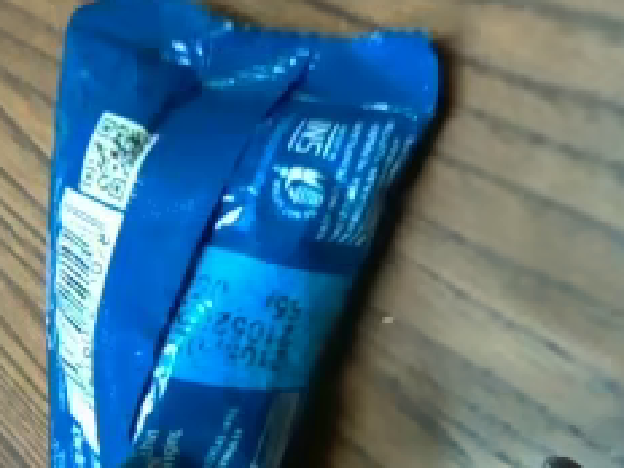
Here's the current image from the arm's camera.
Q: I'd like to know the distance between pixel 275,68 and pixel 310,235. Answer in centimetres.
A: 2.6
Q: So how far away from us is pixel 544,361 in this picture, in centimetres?
A: 11.5
Q: Estimate depth: pixel 504,248. Answer in centimetres.
A: 11.7
Q: what is distance of pixel 192,71 to the camera
Answer in centimetres.
A: 12.7
